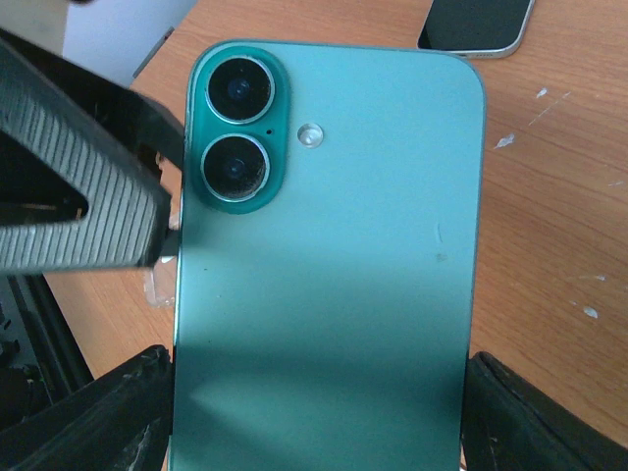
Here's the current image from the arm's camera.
is the spot at (202,31) nearer to camera compared to the spot at (153,193)
Answer:
no
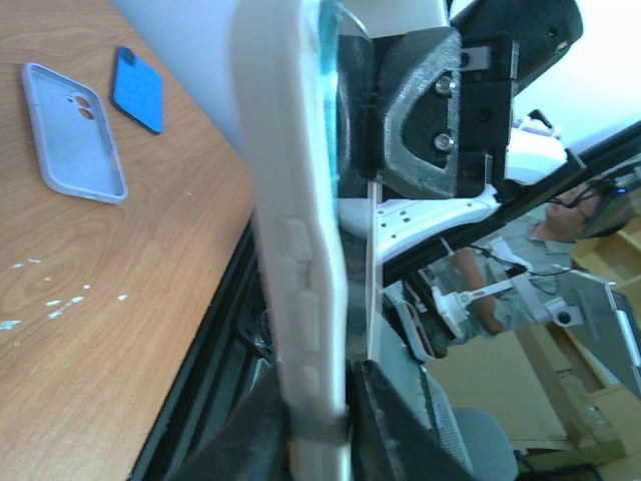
is the spot at (519,189) nearer to camera compared to the spot at (79,106)
Answer:
no
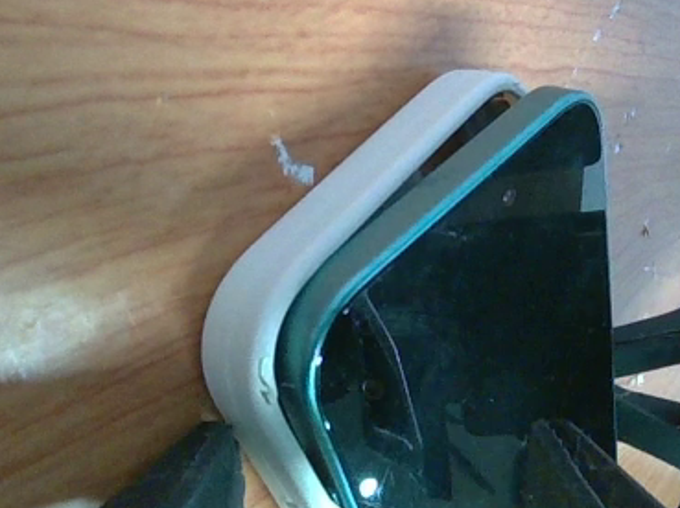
is the spot at (378,41) nearer to camera compared to the spot at (516,50)
Answer:
yes
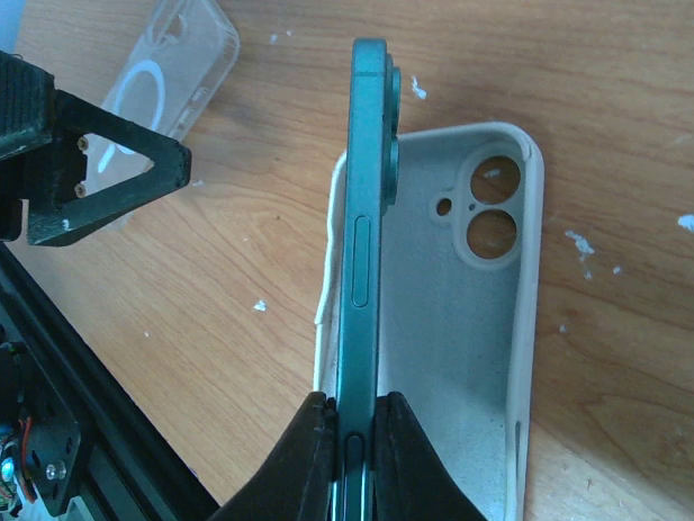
is the spot at (119,68) nearer to camera compared to the spot at (431,97)
Answer:
no
